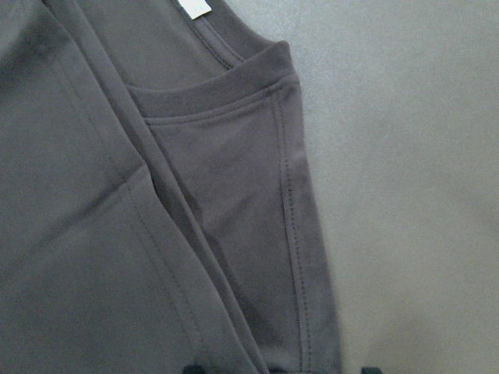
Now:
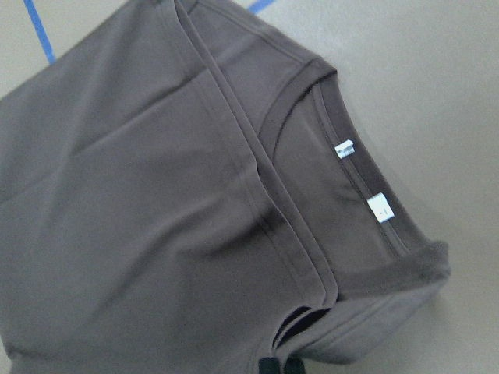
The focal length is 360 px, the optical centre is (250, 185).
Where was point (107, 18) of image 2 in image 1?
out of view
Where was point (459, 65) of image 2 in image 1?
out of view
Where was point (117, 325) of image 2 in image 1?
out of view
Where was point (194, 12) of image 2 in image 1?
out of view
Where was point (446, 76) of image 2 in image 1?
out of view
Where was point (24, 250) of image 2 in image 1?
out of view
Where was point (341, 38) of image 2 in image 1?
out of view
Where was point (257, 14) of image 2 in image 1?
out of view
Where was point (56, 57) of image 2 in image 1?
out of view
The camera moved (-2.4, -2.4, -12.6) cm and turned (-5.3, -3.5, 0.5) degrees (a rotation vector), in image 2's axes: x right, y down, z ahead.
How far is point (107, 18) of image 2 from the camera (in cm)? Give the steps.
Match in image 1: out of view, so can't triangulate
Depth by eye ≈ 36.6 cm
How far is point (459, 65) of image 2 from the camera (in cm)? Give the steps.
Match in image 1: out of view, so can't triangulate
Depth by eye ≈ 27.6 cm
